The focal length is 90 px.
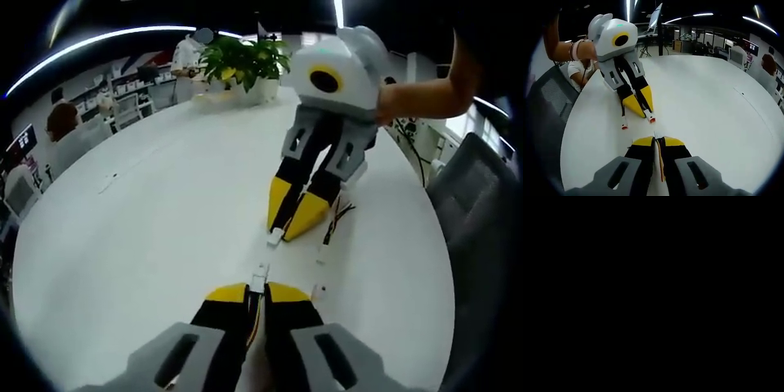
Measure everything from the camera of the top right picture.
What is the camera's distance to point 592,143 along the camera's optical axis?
111 millimetres

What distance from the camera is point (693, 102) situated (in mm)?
185

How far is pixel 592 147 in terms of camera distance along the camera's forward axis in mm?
105

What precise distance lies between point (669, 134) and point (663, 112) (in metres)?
0.049

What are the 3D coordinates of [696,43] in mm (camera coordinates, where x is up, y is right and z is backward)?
(2863, 2070, -3408)

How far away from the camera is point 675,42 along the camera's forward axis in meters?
3.746

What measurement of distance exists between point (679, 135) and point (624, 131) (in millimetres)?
94

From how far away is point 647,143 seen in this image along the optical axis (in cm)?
8.7

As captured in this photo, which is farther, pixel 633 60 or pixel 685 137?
pixel 633 60

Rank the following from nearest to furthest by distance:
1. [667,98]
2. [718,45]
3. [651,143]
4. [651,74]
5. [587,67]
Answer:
1. [651,143]
2. [667,98]
3. [651,74]
4. [587,67]
5. [718,45]

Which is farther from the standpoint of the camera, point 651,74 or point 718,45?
point 718,45

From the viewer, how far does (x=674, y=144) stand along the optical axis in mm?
84

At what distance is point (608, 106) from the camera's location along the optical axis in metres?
0.185

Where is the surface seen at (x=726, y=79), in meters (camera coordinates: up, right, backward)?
(0.090, 0.320, -0.288)

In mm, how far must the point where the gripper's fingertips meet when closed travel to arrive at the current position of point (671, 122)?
30

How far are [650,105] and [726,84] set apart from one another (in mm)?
321

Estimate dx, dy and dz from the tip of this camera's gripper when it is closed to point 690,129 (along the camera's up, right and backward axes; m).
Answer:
(0.003, 0.049, -0.008)

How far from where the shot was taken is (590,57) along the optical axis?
144 mm

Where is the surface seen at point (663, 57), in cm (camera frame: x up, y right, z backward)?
(26.0, 4.5, -49.8)

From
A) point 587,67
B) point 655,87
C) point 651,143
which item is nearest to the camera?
point 651,143

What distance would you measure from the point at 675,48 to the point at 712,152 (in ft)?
15.830

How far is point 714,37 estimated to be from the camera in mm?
2777

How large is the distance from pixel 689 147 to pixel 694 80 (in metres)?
0.224

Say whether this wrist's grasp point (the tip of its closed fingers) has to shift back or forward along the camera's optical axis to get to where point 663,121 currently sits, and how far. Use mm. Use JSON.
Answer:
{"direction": "forward", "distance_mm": 24}

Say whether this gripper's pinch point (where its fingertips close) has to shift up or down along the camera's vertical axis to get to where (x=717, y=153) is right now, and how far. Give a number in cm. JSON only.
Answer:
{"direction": "down", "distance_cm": 3.2}

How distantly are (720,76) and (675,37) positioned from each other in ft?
16.563

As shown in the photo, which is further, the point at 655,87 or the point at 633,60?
the point at 655,87
